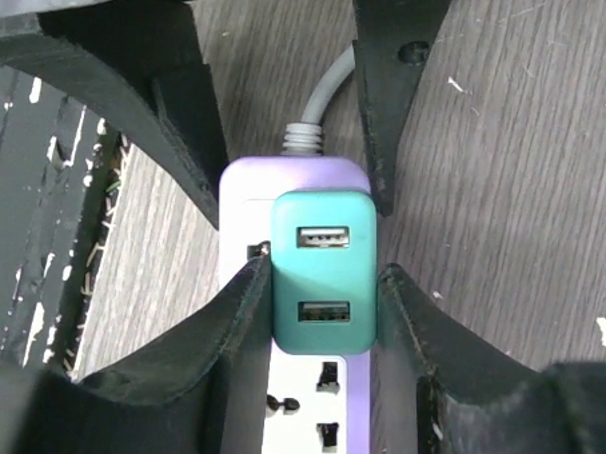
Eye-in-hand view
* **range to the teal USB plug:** 5 in
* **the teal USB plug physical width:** 1 in
